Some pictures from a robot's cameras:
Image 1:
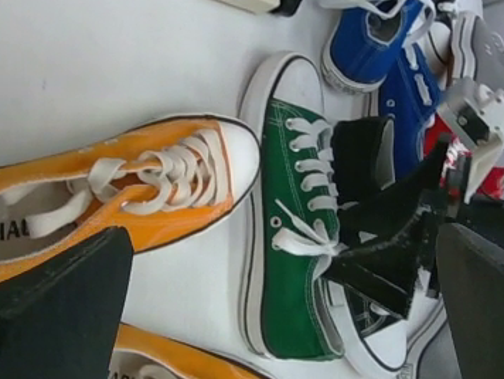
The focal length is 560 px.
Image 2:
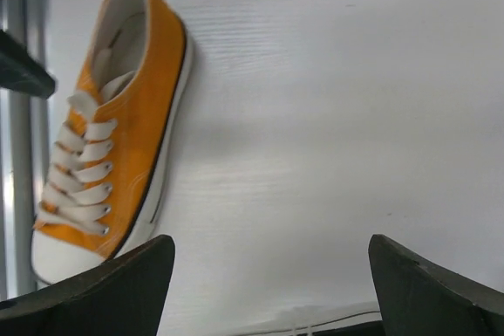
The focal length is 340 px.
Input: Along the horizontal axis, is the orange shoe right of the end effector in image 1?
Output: no
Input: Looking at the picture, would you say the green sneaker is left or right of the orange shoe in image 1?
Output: right
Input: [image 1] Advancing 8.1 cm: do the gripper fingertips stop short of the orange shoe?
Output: yes
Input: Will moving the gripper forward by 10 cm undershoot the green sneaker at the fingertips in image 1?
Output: yes
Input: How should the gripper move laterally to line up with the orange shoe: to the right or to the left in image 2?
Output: left
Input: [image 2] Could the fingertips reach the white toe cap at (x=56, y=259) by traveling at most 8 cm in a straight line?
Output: no
